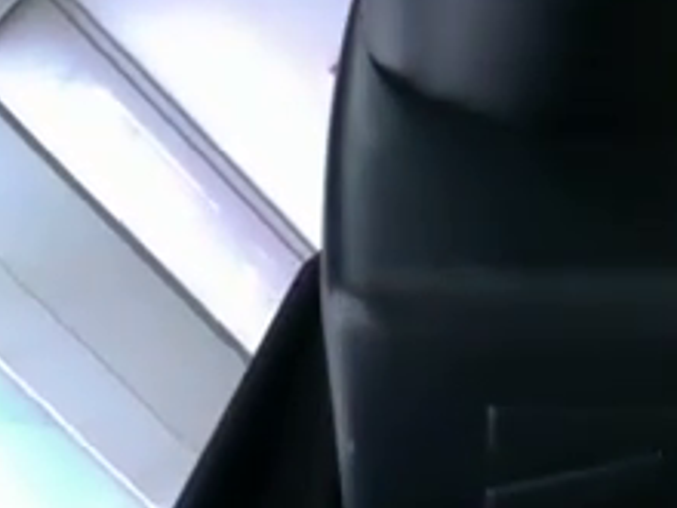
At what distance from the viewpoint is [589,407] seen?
6.1 centimetres

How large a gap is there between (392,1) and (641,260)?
0.026 m

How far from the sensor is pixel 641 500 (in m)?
0.065

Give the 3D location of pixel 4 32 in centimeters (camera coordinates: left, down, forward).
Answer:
(109.5, -73.0, 352.5)

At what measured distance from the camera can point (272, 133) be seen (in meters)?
3.582

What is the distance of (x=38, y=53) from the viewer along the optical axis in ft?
11.697

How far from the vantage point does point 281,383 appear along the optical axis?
96 mm

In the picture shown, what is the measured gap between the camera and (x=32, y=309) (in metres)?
2.616

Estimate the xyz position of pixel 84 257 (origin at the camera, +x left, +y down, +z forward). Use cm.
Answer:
(62.1, 1.3, 258.0)

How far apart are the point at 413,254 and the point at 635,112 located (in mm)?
19

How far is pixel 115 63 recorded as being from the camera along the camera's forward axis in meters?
3.608

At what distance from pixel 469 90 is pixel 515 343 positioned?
1.9 cm

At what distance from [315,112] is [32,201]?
123.8 centimetres

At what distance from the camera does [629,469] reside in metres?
0.064

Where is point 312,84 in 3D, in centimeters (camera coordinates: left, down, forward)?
(8.1, -57.9, 353.4)

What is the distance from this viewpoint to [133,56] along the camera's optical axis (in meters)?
3.621
